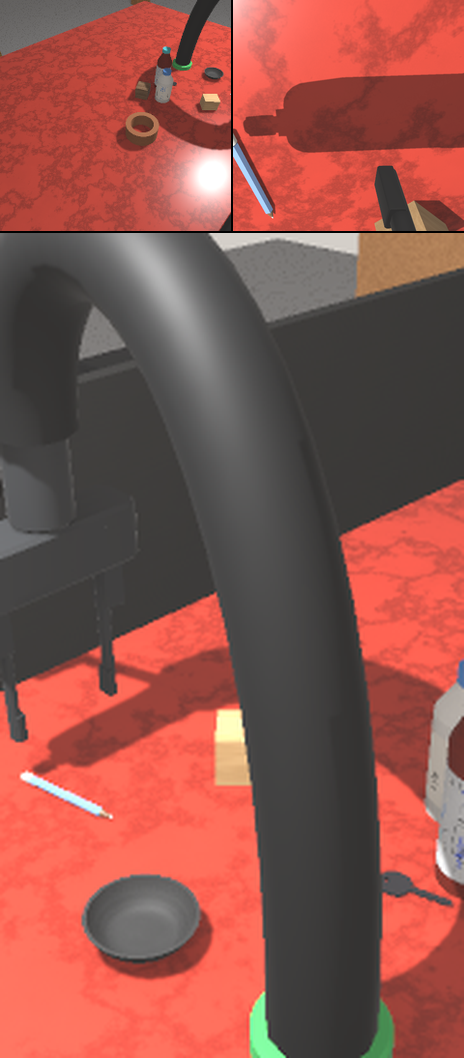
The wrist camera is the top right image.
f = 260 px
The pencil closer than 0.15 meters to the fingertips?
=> Yes.
